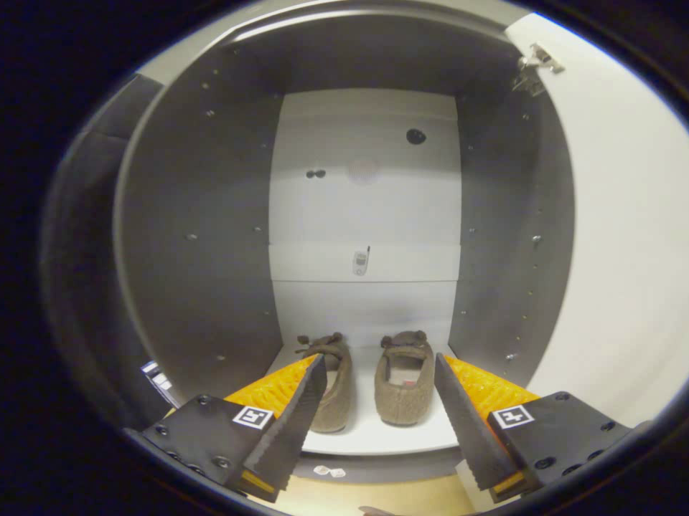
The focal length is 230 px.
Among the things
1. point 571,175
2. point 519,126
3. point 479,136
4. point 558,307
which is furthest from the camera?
point 479,136

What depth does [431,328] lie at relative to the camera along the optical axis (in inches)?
16.49

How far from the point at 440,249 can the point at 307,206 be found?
9.91 inches

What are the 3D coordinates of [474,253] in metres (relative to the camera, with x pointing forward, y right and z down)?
(0.321, 0.197, -0.010)

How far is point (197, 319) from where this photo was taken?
0.674 ft

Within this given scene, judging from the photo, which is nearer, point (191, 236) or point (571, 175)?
point (571, 175)

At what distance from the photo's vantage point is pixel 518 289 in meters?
0.20

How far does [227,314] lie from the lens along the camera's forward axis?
27.0 cm

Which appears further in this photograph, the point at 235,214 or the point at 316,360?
the point at 235,214

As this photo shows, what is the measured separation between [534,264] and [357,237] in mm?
287

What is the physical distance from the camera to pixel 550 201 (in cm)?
14.1

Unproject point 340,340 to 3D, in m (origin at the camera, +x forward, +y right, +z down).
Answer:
(0.385, -0.011, 0.163)

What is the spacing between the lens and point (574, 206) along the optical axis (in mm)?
111

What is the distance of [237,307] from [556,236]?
37.6 centimetres

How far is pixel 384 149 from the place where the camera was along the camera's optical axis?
0.38m

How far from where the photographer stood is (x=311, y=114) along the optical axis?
0.38m

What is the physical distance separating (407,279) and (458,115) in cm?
39.1

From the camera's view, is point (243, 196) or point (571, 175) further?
point (243, 196)

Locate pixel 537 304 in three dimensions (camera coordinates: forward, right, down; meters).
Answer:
(0.161, 0.177, 0.050)

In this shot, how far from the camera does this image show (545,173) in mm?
142

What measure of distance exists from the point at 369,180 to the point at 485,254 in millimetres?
239

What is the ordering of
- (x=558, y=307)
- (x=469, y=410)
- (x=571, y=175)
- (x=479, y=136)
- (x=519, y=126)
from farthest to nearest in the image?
(x=479, y=136) → (x=519, y=126) → (x=558, y=307) → (x=571, y=175) → (x=469, y=410)

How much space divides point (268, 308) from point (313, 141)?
36.0cm
